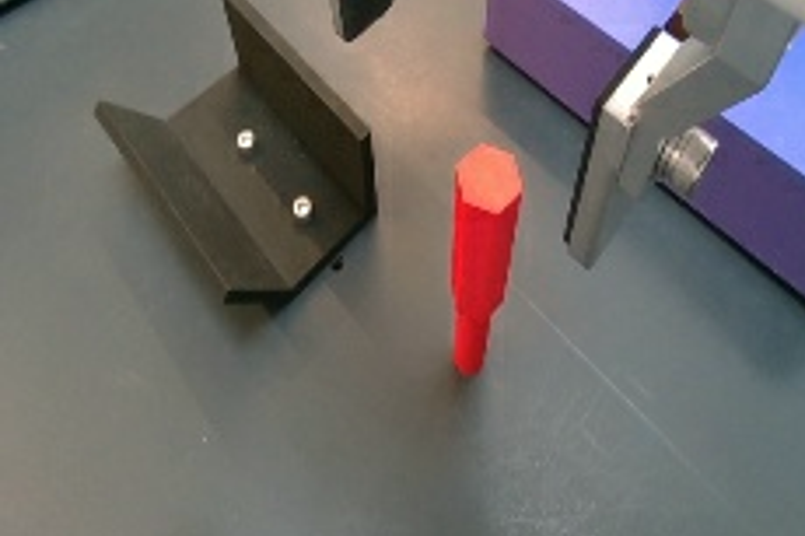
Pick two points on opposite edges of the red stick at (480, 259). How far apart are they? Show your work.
Actual size ≈ 2.0 cm
Endpoints: (452, 258), (508, 260)
Size in the image = √((508 − 452)² + (260 − 258)²) = 56 px
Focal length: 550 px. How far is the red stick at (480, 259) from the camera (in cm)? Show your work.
Depth = focal length × actual size / size in the image = 550 × 2.0 / 56 = 19.6 cm
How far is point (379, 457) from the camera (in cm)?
23.7
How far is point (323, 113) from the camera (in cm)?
27.0
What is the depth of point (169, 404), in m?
0.246
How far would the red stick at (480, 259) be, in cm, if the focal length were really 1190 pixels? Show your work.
Depth = focal length × actual size / size in the image = 1190 × 2.0 / 56 = 42.5 cm
